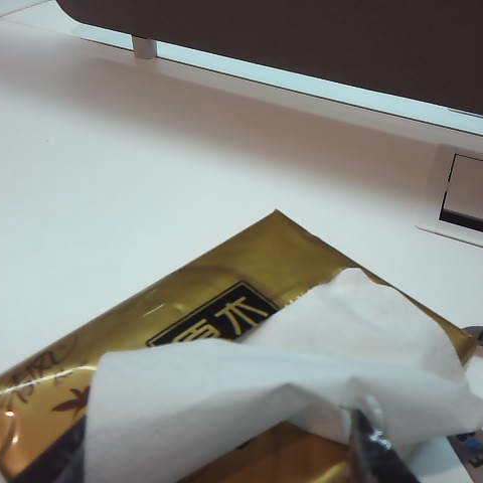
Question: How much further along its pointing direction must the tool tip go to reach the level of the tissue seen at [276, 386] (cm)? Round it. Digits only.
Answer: 1

